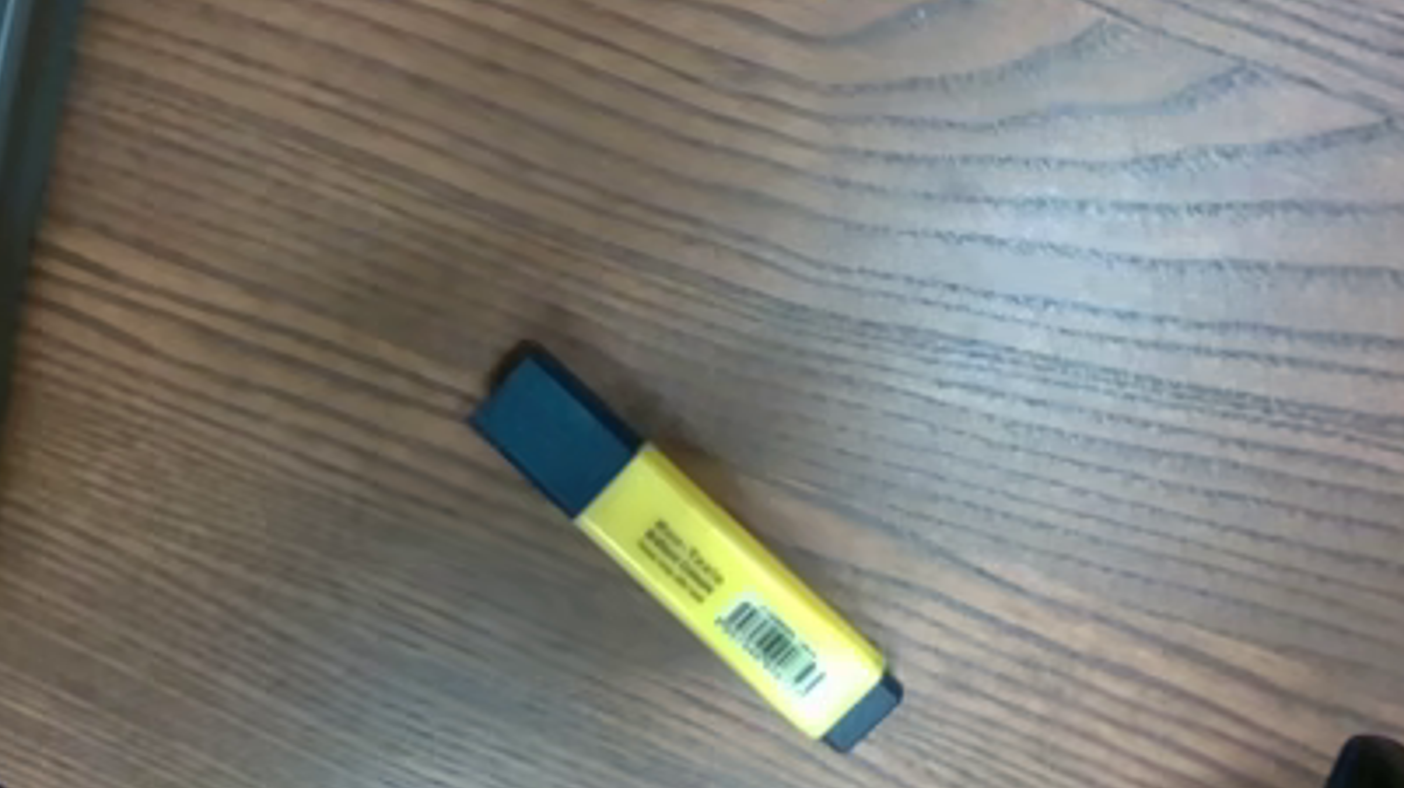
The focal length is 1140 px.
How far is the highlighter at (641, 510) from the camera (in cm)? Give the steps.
Real size: about 11.5 cm
Edge pixels: (498, 378), (874, 724)
Size in pixels = sqrt((874 - 498)^2 + (724 - 378)^2) = 511 px
Distance from the camera = focal length * real size / size in pixels = 1140 * 11.5 / 511 = 25.7 cm
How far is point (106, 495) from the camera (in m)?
0.28
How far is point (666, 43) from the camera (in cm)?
25.4
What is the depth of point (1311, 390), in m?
0.25
